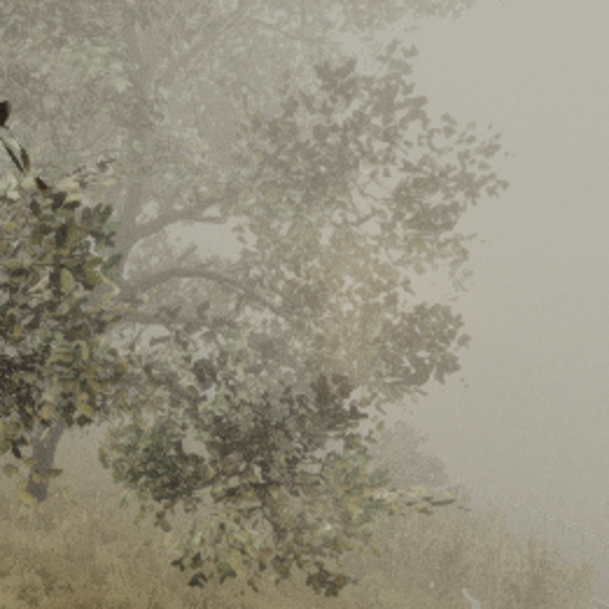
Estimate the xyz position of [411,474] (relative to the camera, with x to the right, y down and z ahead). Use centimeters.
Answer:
(348, 581, 2636)

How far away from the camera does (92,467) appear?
19.4 meters

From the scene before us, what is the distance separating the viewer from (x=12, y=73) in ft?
30.5

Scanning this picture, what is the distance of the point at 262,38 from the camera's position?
16.9m

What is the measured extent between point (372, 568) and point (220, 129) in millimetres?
10250

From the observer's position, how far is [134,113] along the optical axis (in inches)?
467

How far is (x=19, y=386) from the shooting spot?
7.59m

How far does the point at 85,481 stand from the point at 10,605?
9.29 m

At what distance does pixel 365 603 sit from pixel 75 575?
5908 millimetres

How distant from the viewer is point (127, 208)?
1415 centimetres

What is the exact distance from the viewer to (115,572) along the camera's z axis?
10.8 m

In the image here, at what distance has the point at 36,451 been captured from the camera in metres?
13.6

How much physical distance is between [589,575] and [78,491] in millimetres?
11381

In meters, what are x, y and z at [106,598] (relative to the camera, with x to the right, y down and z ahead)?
(-2.57, 3.73, 9.33)

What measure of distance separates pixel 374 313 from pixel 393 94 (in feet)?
11.4

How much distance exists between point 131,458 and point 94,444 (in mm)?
17056

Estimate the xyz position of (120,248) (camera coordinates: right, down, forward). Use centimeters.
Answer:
(-360, -109, 1395)

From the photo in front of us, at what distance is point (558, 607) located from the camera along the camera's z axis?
1766 centimetres
